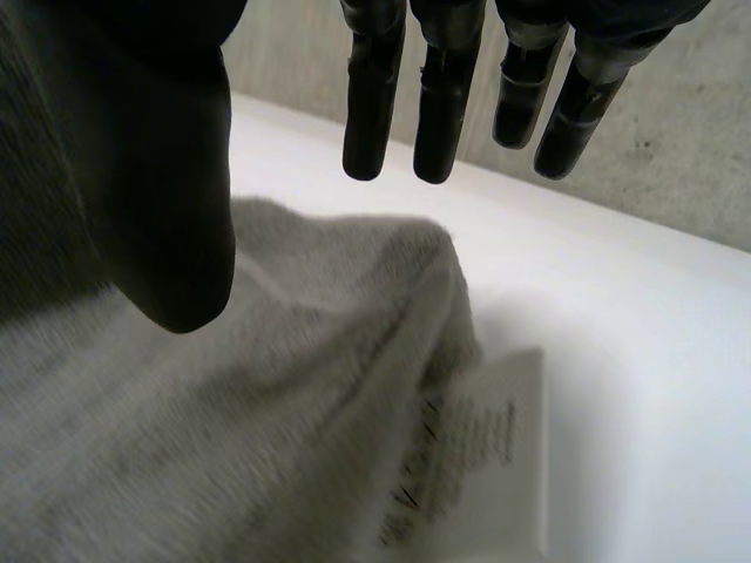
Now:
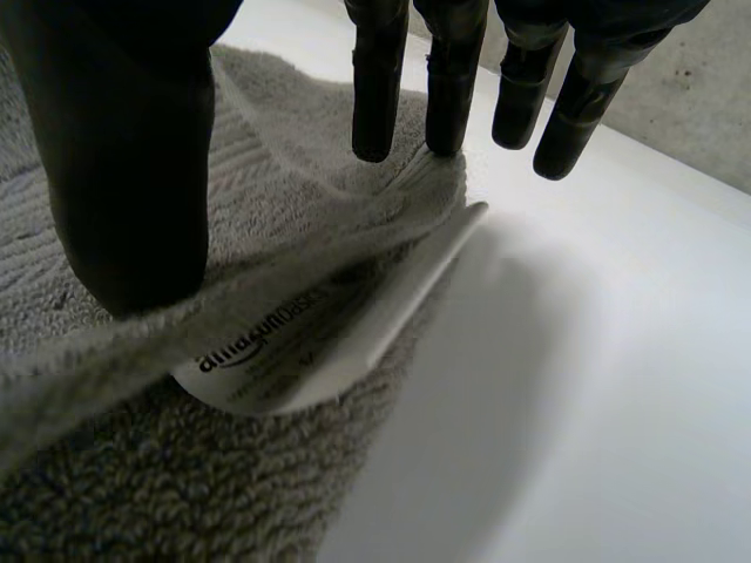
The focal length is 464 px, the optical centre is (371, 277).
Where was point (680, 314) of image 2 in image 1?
[706, 390]
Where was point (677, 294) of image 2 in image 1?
[697, 368]
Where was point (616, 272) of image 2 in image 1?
[630, 353]
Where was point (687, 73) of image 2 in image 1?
[646, 144]
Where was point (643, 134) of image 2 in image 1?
[619, 202]
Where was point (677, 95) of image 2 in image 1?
[643, 164]
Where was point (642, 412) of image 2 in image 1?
[699, 513]
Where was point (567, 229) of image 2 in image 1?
[571, 313]
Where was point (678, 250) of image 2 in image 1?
[685, 318]
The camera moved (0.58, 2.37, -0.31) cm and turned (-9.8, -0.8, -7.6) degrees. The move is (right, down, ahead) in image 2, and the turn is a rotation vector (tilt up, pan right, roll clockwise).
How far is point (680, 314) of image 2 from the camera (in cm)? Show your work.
Same point in image 1: (706, 390)
Lens distortion: small
With the camera's turn undone = (706, 390) rotated by (9.8, 0.8, 7.6) degrees = (692, 352)
Parallax in y = 352 - 314 = 38 px
Pixels from centre = 352 - 277 = 75 px
Depth = (focal length * move down - pixels from centre * move ahead) / parallax = (464 * 2.37 - 75 * (-0.31)) / 38 = (1099.68 - (-23.25)) / 38 = 1122.93 / 38 = 29.6 cm
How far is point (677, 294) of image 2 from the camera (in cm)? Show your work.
Same point in image 1: (697, 368)
Lens distortion: small
With the camera's turn undone = (697, 368) rotated by (9.8, 0.8, 7.6) degrees = (689, 330)
Parallax in y = 330 - 294 = 36 px
Pixels from centre = 330 - 277 = 53 px
Depth = (focal length * move down - pixels from centre * move ahead) / parallax = (464 * 2.37 - 53 * (-0.31)) / 36 = (1099.68 - (-16.43)) / 36 = 1116.11 / 36 = 31.0 cm
